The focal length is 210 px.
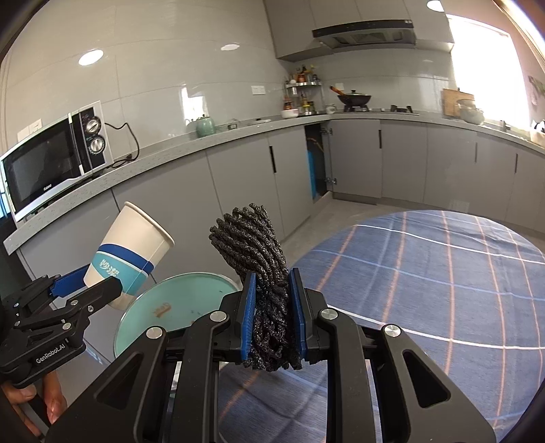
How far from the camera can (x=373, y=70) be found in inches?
58.08

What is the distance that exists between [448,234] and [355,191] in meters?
1.558

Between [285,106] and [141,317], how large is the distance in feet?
7.111

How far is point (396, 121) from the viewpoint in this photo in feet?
4.009

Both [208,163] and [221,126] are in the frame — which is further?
[221,126]

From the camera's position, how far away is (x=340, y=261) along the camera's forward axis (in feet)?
0.934

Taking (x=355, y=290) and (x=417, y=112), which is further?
(x=417, y=112)

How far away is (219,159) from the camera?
0.825 m

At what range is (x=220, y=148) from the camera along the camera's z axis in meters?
0.813

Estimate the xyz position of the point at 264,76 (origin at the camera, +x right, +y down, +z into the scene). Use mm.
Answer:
(-50, -1400, 1647)

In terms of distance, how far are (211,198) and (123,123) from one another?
76.9cm

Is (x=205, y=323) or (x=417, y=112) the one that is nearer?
(x=205, y=323)

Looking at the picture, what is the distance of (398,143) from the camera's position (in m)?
1.300

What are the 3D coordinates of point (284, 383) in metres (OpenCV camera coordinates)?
(0.014, 0.143, 0.148)

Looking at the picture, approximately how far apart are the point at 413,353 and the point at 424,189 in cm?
177.0

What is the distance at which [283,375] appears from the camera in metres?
0.155

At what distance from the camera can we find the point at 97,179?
1.468 feet
